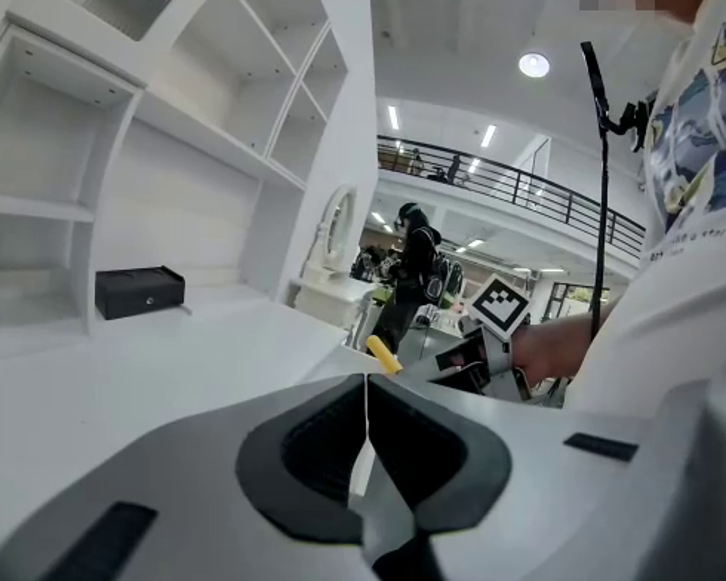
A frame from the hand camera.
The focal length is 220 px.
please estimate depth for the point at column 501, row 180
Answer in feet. 12.1
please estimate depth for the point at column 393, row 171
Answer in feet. 12.8
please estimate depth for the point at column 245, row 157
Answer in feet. 1.8
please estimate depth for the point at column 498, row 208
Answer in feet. 11.7
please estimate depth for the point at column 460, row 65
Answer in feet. 8.6
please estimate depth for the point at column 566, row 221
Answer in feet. 11.0
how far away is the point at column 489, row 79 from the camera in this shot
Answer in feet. 8.8
